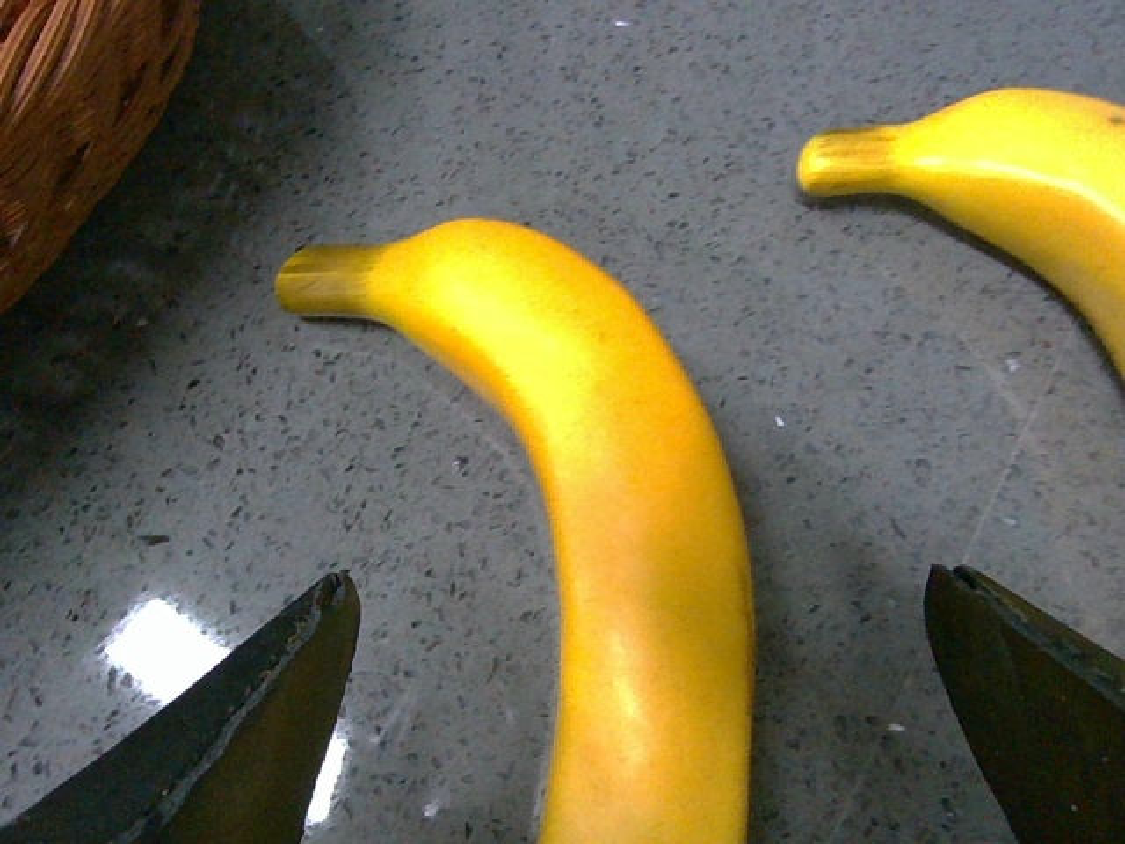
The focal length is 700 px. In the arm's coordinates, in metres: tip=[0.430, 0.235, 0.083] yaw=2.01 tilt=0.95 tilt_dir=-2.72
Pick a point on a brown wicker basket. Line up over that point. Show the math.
Brown wicker basket: at (92, 69)
Spot straight below the gripper: (606, 611)
Error right in the picture ≈ -0.104 m
Error up in the picture ≈ 0.100 m
Picture right, in the arm's axes = (cos(yaw), sin(yaw)) = (cos(2.01), sin(2.01)) = (-0.425, 0.905)
Picture up, in the arm's axes = (-sin(yaw), cos(yaw)) = (-0.905, -0.425)
Move = error right × picture right + error up × picture up = -0.104 × (-0.425, 0.905) + 0.100 × (-0.905, -0.425) = (-0.046, -0.137) m
Goal = tip + move = (0.430, 0.235) + (-0.046, -0.137) = (0.384, 0.098) m
Length of the move = √((-0.046)² + (-0.137)²) = 0.145 m
Lined up before the move (within 0.02 m)? 0.145 ≥ 0.02, so no
